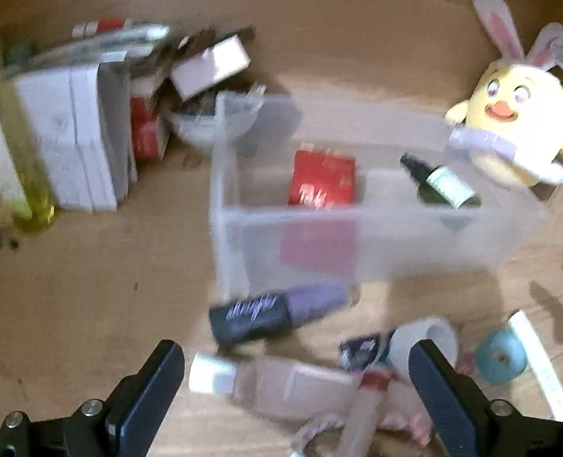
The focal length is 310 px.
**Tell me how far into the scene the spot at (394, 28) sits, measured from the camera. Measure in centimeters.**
31.4

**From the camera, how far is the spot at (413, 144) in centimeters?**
31.4

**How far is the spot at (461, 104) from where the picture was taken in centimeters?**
38.0

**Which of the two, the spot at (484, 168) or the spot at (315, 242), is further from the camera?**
spot at (484, 168)

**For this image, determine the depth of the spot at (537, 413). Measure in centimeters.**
13.7

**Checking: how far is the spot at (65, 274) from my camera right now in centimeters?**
19.9

